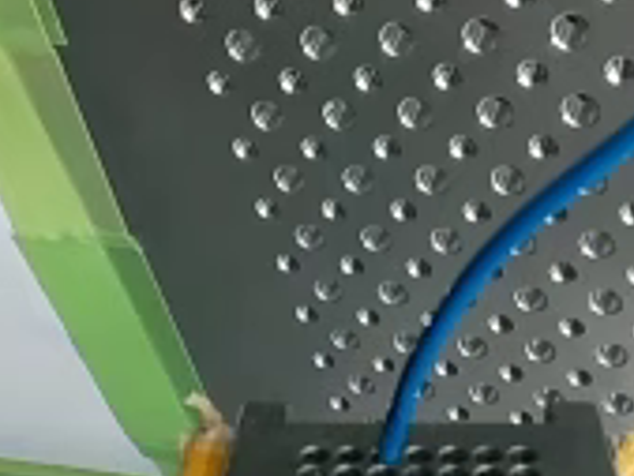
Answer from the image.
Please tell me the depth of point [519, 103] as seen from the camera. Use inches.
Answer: 10.4 inches
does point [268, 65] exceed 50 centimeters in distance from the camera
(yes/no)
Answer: no
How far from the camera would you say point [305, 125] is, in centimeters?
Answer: 29.1 centimeters
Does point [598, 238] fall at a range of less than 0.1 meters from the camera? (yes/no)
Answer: no
